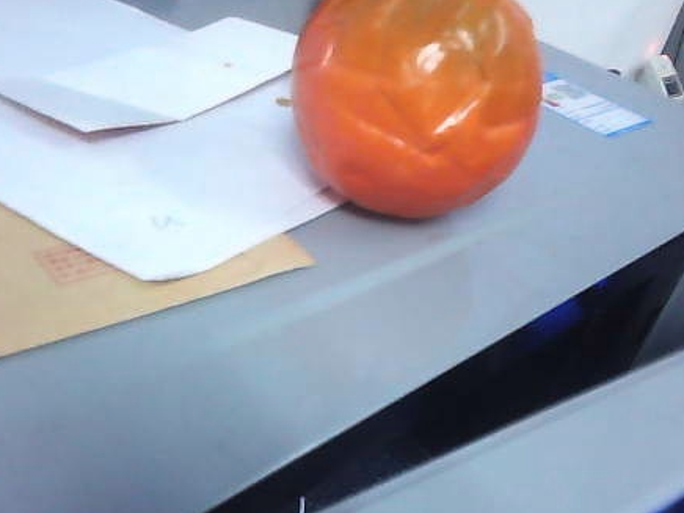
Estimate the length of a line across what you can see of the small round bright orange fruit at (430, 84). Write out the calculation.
Actual size ≈ 7.2 cm
Opposite edges: (292, 84), (542, 84)
Size in pixels = 542 - 292 = 250 px
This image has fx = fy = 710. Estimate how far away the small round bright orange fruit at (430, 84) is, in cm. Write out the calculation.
Depth = focal length * actual size / size in pixels = 710 * 7.2 / 250 = 20.4 cm
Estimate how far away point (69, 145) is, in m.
0.23
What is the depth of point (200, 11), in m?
0.35
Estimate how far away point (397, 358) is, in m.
0.18
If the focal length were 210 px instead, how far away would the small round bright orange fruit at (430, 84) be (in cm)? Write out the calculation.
Depth = focal length * actual size / size in pixels = 210 * 7.2 / 250 = 6.0 cm
